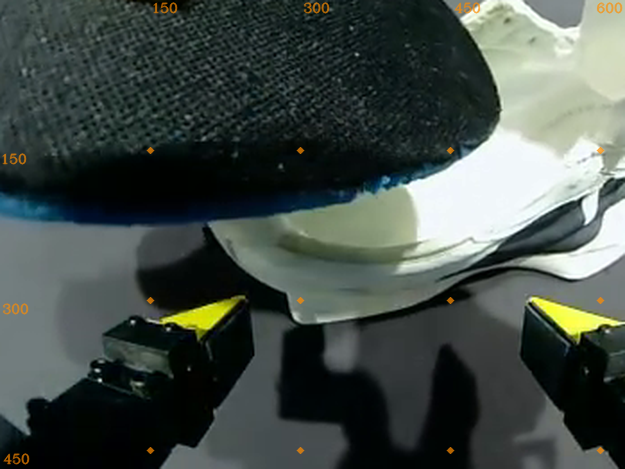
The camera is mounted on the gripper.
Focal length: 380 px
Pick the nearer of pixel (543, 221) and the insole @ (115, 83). the insole @ (115, 83)
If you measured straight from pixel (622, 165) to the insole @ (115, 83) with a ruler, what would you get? 15.0 cm
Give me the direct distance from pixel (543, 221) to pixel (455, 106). 7.0 cm
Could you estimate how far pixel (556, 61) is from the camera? 11.6 cm
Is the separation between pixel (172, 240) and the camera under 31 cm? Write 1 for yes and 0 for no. 1
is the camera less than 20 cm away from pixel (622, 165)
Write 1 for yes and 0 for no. 1
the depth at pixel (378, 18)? 6.4 cm
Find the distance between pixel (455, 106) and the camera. 6.7 cm
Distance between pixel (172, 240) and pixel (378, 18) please 20.0 cm
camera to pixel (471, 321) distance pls 18.5 cm
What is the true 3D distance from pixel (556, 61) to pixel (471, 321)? 13.5 cm
